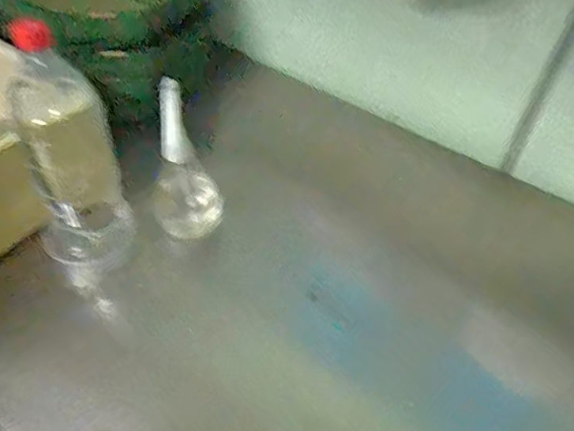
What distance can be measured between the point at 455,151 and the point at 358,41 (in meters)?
0.245

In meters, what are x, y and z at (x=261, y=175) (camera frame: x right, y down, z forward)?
(-0.037, -0.059, 0.746)

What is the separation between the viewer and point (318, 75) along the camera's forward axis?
871mm

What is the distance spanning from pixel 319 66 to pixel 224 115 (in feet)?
0.811

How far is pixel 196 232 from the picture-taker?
715 millimetres

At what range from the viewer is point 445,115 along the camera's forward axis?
32.42 inches

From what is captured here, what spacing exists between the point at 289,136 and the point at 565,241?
1.564 feet

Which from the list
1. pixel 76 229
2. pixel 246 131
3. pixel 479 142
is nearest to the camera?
pixel 76 229

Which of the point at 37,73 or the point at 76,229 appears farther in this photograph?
the point at 76,229

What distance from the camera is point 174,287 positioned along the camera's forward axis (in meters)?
0.717

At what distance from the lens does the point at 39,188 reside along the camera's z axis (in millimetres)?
671

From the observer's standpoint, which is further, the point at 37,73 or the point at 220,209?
the point at 220,209

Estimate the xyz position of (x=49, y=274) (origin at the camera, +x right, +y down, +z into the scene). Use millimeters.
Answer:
(-307, 76, 661)

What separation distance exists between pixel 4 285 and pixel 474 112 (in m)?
0.715

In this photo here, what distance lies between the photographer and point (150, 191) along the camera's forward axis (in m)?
0.665

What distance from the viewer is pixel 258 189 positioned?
29.55 inches

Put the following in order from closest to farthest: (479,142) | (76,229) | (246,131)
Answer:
(76,229) < (246,131) < (479,142)

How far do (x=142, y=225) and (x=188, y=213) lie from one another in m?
0.062

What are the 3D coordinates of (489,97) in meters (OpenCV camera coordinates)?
(0.310, -0.180, 0.785)

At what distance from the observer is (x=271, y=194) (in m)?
0.765

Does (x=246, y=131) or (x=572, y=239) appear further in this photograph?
(x=572, y=239)

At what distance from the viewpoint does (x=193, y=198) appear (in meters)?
0.688

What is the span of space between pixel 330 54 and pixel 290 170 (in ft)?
0.766
